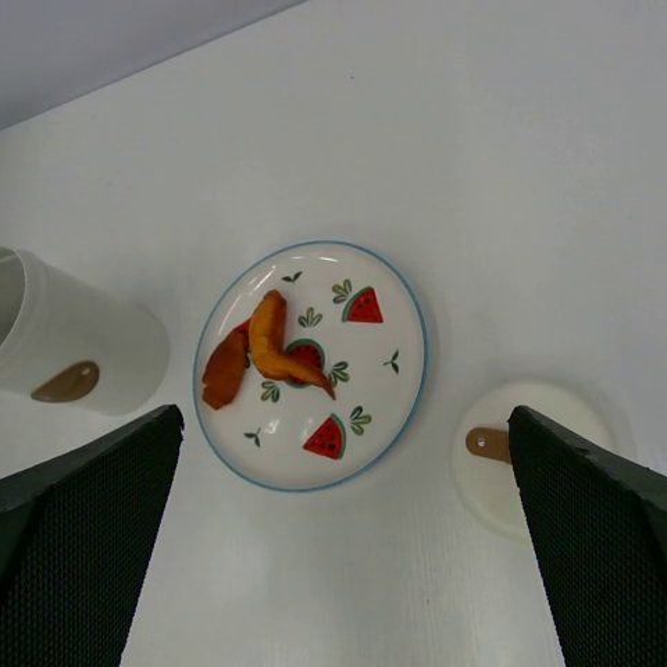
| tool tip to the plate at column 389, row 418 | 26cm. |
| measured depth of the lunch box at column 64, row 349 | 41cm. |
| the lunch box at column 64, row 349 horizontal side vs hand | Left. |
